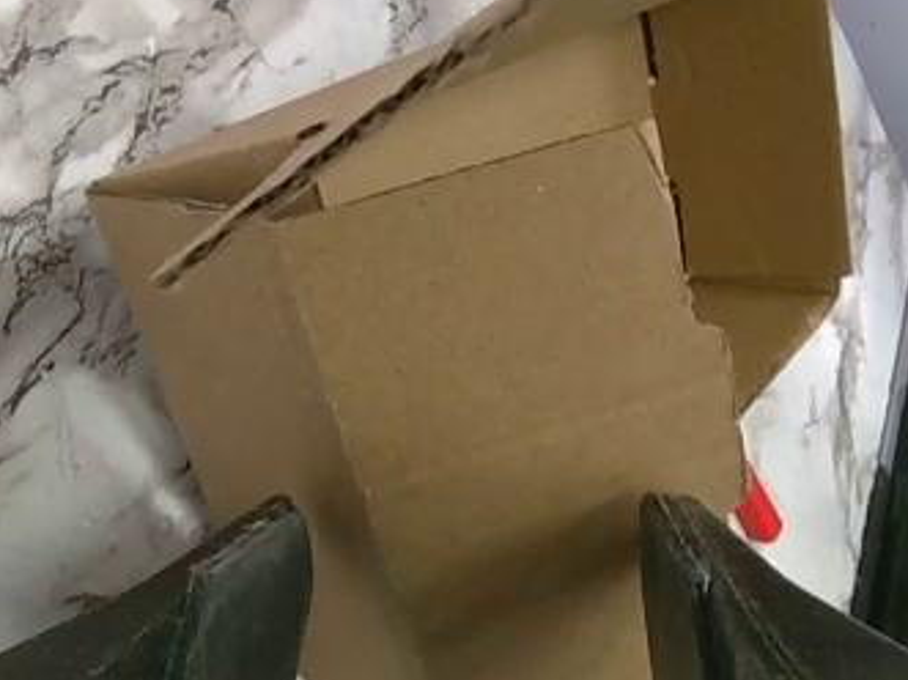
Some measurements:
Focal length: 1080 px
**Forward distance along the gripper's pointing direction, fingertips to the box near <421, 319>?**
I'd say 10 millimeters.

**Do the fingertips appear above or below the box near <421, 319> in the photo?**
The fingertips appear below the box near <421, 319> in the photo.

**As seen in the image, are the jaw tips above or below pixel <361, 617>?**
The jaw tips appear above pixel <361, 617> in the image.

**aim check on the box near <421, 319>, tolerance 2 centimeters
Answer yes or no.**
No

